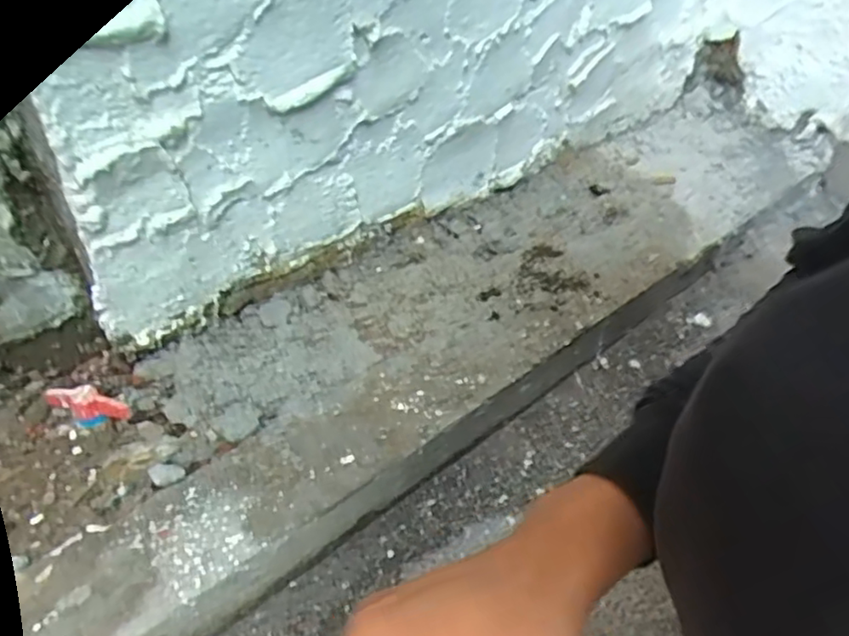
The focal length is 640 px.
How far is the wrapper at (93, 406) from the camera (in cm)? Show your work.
Edge pixels: (44, 393), (131, 415)
Physical size ≈ 7.3 cm
Size in the image = √((131 - 44)² + (415 - 393)²) = 90 px
Distance = focal length · physical size / size in the image = 640 · 7.3 / 90 = 51.9 cm
